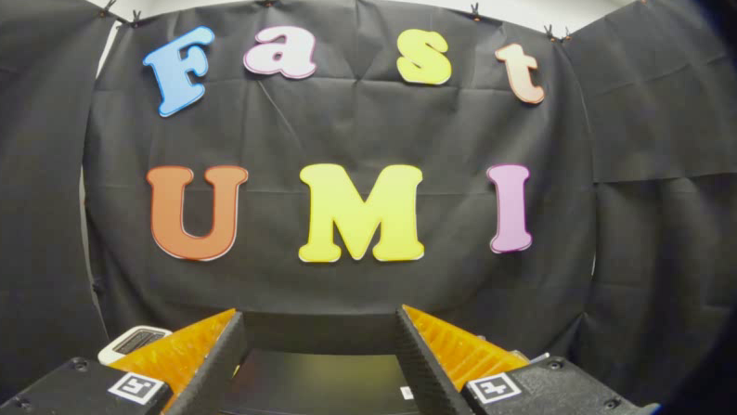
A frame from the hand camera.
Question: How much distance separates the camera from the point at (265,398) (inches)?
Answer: 14.6 inches

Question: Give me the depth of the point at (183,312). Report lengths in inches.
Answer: 27.2 inches

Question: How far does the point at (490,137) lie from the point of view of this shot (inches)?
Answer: 32.5 inches

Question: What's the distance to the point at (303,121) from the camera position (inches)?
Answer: 29.9 inches

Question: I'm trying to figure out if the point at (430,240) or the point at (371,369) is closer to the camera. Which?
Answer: The point at (371,369)

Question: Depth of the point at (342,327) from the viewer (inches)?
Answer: 29.8 inches

